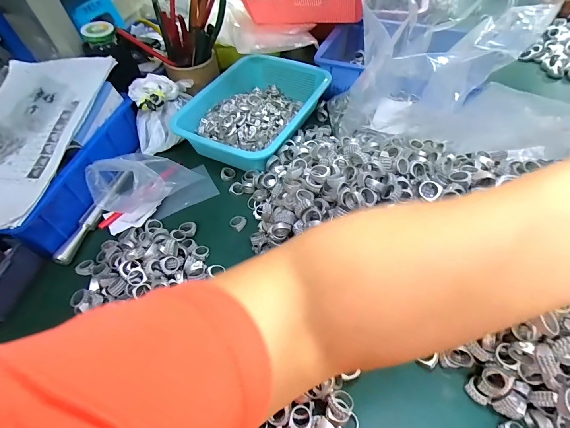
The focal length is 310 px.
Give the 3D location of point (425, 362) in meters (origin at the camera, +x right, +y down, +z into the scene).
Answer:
(0.147, 0.155, 0.321)

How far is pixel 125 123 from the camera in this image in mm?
518

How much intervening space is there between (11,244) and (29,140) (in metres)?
0.182

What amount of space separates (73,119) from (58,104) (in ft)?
0.192

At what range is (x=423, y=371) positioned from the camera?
324 mm

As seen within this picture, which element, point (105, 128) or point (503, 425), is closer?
point (503, 425)

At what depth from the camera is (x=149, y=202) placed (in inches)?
18.05

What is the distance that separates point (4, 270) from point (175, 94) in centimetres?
36.1

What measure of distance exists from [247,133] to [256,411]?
1.292 ft

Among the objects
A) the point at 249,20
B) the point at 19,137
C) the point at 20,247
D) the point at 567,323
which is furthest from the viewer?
the point at 249,20

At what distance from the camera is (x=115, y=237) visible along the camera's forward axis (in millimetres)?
456

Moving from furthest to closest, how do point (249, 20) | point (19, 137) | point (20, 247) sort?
point (249, 20) > point (19, 137) > point (20, 247)

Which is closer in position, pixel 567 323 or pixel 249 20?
pixel 567 323

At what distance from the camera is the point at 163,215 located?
47.8 cm

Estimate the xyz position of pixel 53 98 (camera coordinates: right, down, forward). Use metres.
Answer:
(-0.354, -0.176, 0.466)

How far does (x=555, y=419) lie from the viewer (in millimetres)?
272

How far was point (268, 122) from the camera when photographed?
1.598 feet

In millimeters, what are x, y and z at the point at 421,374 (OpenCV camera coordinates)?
(144, 170, 323)

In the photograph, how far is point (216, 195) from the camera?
1.603ft

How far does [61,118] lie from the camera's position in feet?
1.474

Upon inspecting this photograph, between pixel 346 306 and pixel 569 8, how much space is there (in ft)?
3.279

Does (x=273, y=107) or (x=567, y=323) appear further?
(x=273, y=107)

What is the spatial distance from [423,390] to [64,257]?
486 mm
